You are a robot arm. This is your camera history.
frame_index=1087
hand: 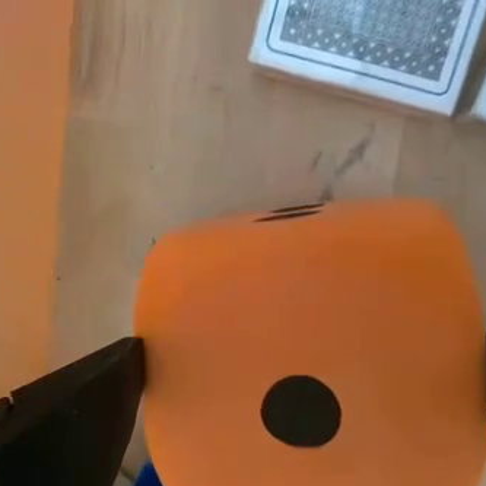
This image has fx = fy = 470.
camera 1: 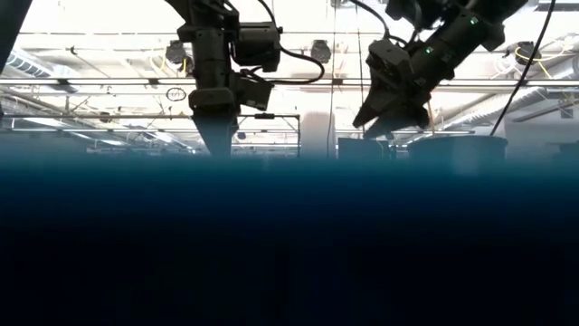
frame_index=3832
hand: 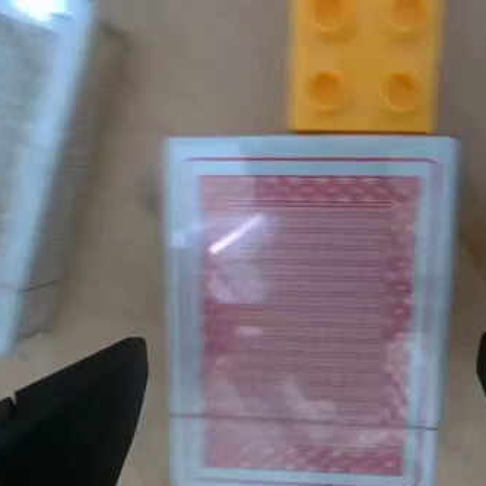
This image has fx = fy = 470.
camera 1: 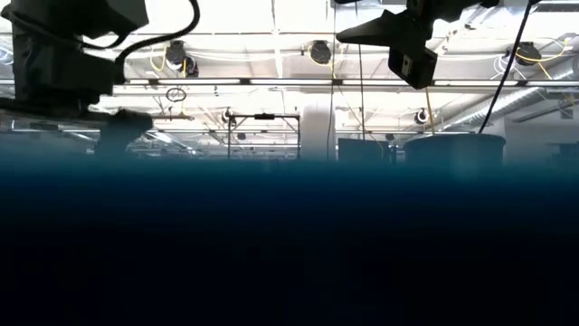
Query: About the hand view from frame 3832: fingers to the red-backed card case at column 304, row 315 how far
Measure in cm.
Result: 0.9 centimetres
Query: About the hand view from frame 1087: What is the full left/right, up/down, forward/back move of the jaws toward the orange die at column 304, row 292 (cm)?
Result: 0.2 centimetres left, 1.6 centimetres up and 0.5 centimetres back
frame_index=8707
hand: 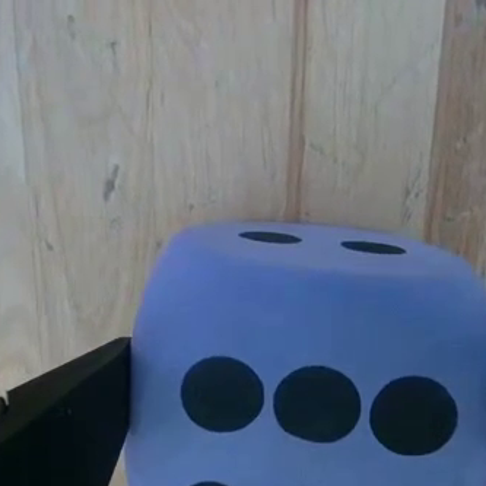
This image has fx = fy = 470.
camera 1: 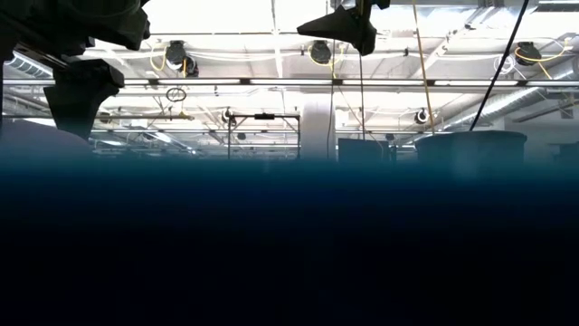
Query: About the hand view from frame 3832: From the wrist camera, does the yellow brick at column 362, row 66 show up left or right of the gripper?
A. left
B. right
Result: B. right
